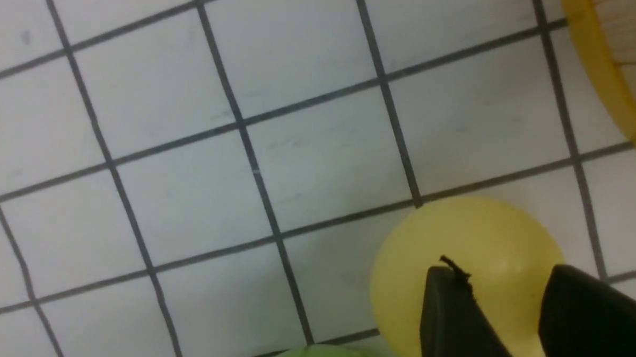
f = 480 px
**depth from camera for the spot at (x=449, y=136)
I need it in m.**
0.150 m

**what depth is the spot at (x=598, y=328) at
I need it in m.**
0.092 m

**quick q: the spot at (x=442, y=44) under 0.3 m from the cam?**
yes

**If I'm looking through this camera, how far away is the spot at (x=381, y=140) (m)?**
0.153 m

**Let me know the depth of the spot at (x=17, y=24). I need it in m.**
0.162 m

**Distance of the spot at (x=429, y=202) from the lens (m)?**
0.154 m

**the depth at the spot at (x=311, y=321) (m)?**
0.166 m

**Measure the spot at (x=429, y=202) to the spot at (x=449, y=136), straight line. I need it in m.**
0.022 m

